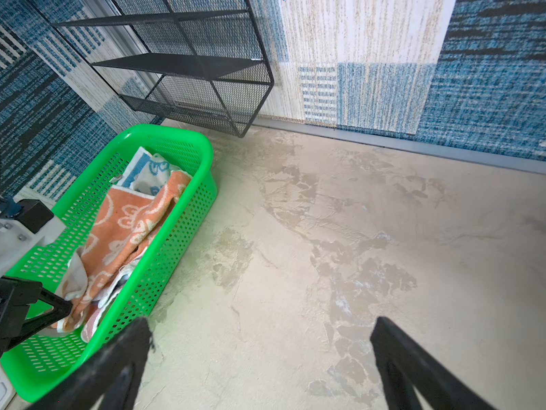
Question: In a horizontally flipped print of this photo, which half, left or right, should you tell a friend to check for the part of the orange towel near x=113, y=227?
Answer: Right

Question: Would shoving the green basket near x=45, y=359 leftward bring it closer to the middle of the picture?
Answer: No

